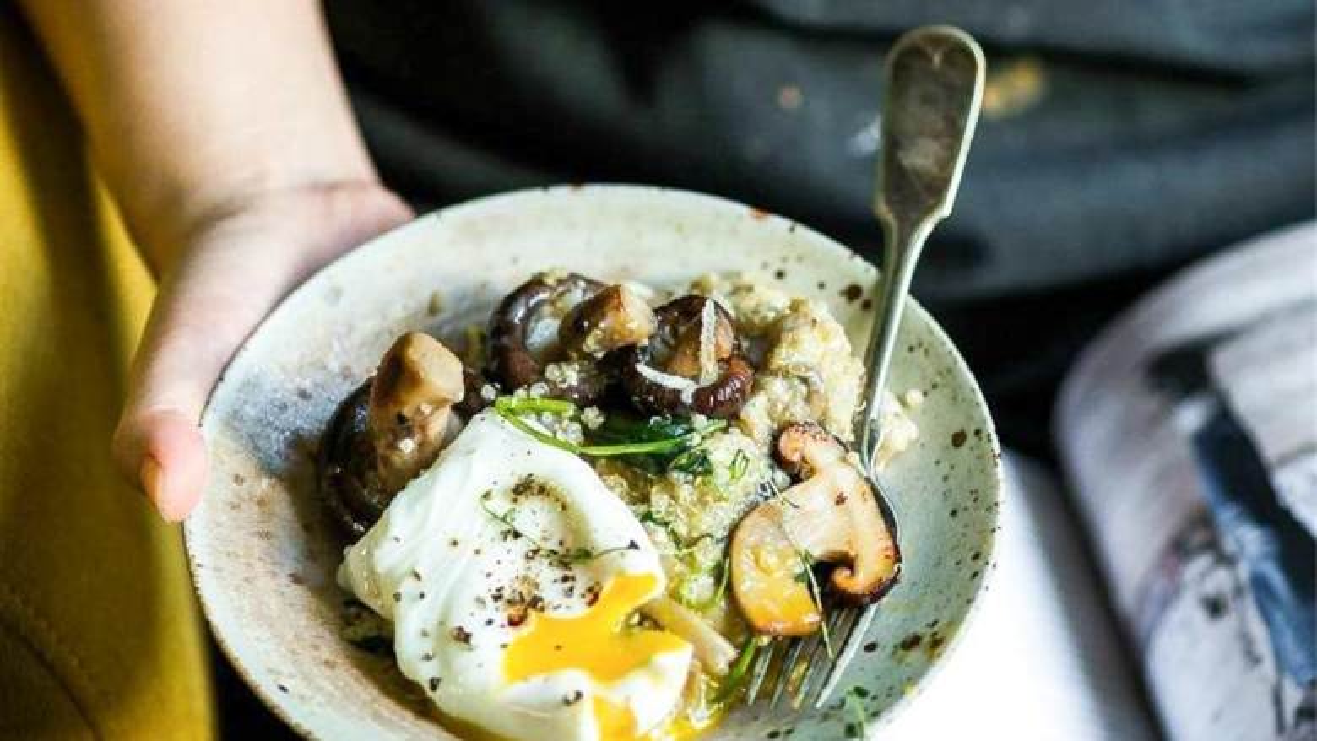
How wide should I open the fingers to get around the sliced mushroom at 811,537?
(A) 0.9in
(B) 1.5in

B

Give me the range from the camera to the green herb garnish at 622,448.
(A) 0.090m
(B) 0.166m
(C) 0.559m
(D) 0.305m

C

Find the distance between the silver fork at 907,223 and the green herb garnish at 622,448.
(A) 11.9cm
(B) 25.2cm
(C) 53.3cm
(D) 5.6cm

A

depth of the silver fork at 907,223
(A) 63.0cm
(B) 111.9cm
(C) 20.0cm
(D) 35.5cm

A

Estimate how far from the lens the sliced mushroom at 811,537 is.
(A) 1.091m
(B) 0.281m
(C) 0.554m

C

